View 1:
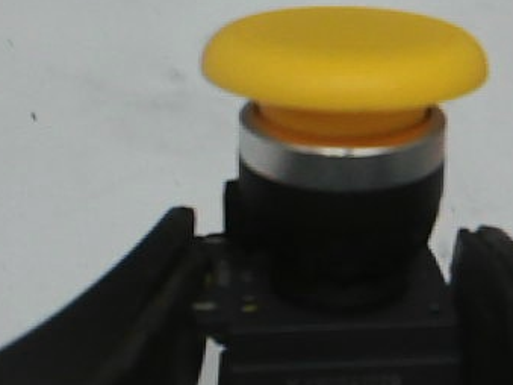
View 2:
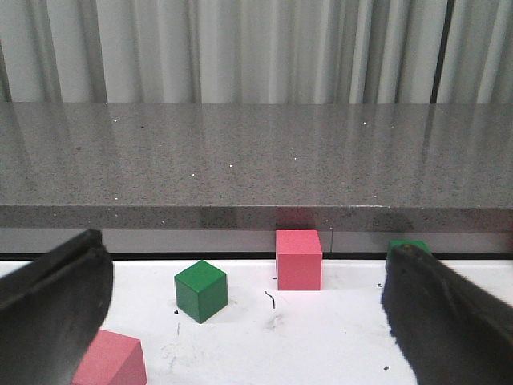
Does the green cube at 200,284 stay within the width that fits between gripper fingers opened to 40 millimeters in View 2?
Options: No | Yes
No
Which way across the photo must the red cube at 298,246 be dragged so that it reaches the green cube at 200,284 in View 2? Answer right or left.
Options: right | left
left
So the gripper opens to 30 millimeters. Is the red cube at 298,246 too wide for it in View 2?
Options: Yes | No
Yes
